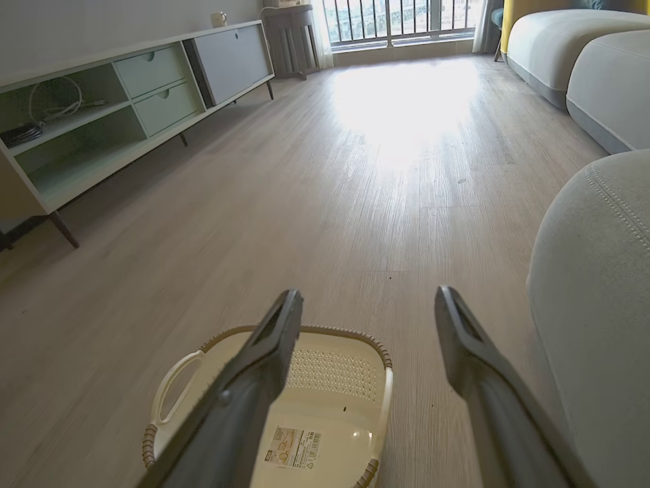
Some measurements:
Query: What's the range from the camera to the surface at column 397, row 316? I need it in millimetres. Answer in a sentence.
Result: The estimated depth of the surface at column 397, row 316 from the camera is 698 millimetres.
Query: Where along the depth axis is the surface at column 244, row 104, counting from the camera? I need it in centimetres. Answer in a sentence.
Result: The surface at column 244, row 104 lies at roughly 264.7 centimetres from the camera.
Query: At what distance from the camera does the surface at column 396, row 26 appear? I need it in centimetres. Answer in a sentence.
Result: The camera sees the surface at column 396, row 26 at a depth of 316.5 centimetres.
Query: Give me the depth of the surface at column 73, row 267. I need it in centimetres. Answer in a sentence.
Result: From where the picture was taken, the surface at column 73, row 267 is about 114.0 centimetres away.
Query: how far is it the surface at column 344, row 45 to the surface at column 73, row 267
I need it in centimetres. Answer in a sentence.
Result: The straight-line distance between the surface at column 344, row 45 and the surface at column 73, row 267 is 312.3 centimetres.
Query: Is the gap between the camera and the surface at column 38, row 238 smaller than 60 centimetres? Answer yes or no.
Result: no
